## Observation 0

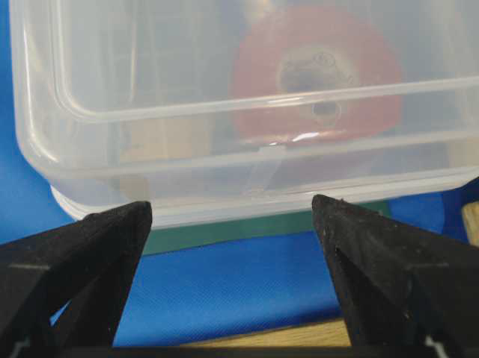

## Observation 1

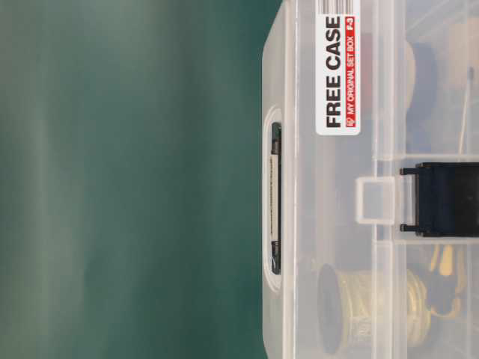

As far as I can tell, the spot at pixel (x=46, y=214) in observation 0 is 0.276 meters from the camera.
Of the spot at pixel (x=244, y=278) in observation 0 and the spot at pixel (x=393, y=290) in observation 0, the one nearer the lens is the spot at pixel (x=393, y=290) in observation 0.
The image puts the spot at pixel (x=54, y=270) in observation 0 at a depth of 0.089 meters.
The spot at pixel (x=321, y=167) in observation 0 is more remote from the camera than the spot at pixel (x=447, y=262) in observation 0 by 0.135 meters.
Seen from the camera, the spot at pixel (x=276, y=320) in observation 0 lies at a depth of 0.269 meters.
